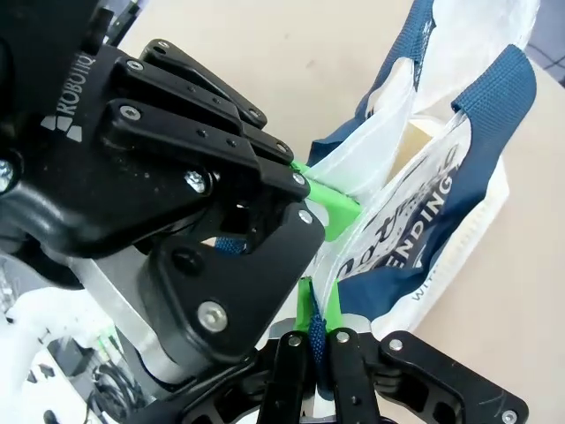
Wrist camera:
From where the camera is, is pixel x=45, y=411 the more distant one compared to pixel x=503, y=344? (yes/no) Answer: yes
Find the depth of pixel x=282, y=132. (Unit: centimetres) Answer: 41.1 cm
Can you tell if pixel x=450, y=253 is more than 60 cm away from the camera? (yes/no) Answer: no
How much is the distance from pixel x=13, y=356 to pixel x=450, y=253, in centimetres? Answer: 66.7 cm
